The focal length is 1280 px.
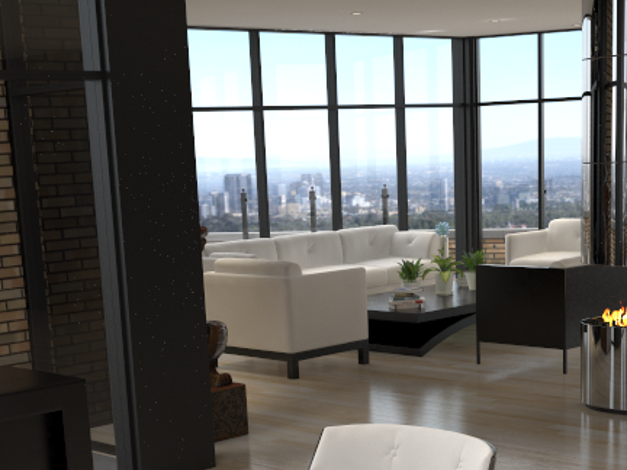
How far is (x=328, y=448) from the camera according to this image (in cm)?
451

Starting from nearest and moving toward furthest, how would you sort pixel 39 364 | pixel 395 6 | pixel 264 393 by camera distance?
pixel 39 364 → pixel 264 393 → pixel 395 6

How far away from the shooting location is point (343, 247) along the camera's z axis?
499 inches

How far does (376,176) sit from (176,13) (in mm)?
7078

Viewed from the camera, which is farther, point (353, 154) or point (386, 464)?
point (353, 154)

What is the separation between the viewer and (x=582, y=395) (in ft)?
25.9

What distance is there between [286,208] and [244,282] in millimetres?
3085

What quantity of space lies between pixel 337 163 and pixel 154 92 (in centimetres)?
663

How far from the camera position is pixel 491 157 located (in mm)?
14430

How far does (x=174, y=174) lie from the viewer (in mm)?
6586

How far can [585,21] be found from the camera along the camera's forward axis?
772cm

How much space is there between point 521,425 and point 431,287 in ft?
14.4

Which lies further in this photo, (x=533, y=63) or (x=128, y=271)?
(x=533, y=63)

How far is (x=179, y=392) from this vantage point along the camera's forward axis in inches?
260

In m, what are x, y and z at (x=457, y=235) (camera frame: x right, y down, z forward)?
(1.61, 0.02, 14.46)

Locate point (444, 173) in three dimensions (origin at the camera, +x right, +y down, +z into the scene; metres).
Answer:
(1.43, -0.65, 14.27)

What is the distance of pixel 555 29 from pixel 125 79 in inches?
334

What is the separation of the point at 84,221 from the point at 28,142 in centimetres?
47

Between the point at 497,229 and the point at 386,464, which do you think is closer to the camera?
the point at 386,464

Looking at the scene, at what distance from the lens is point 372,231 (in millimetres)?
13003

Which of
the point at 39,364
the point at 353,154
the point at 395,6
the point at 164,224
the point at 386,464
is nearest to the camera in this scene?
the point at 386,464

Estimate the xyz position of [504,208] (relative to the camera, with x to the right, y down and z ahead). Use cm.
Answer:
(211, -28, 1441)

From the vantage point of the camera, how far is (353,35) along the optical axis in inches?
522
